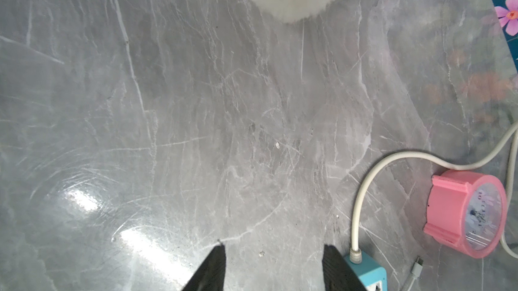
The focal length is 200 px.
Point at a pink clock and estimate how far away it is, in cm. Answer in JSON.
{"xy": [467, 207], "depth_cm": 26.1}
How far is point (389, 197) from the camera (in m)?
0.258
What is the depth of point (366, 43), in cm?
23.7
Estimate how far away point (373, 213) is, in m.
0.250
